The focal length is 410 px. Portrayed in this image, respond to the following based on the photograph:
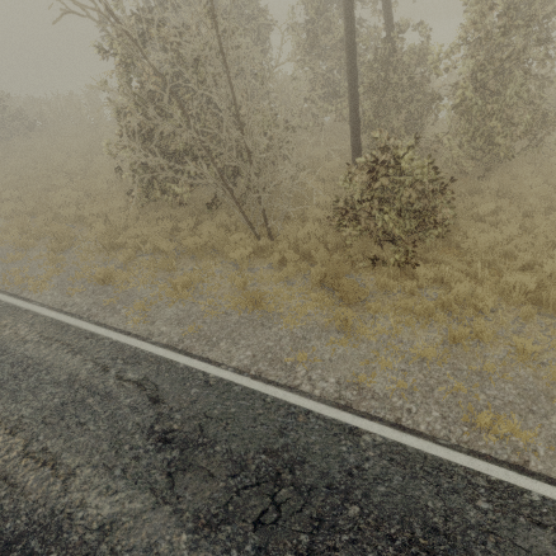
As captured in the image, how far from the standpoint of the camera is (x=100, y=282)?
10783mm

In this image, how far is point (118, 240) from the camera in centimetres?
1206

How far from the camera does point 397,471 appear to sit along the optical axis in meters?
5.08

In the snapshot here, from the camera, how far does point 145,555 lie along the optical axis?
4.97m

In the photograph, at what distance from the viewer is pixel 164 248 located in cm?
1081

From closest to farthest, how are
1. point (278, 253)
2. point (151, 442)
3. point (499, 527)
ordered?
point (499, 527) < point (151, 442) < point (278, 253)

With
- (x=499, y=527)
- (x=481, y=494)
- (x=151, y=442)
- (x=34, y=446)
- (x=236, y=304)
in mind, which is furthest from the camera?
(x=236, y=304)

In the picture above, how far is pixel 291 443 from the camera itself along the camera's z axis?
19.0 ft

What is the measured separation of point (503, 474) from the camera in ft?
15.6

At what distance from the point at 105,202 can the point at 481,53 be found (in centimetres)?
1185

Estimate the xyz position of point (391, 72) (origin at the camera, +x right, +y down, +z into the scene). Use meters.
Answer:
(3.30, -5.85, 11.63)

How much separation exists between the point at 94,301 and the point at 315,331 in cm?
567

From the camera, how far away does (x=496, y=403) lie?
571cm

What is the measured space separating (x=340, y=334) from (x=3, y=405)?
6.10 meters

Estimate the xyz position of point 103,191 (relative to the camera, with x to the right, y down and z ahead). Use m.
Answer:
(-5.98, -2.98, 15.24)

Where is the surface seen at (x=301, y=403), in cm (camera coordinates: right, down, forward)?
(39, 200, 636)

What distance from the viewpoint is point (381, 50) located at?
40.4ft

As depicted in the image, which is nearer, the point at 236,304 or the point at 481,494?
the point at 481,494

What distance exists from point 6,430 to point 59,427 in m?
0.90

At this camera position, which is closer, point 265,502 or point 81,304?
point 265,502

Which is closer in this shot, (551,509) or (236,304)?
(551,509)

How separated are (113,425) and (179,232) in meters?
7.05
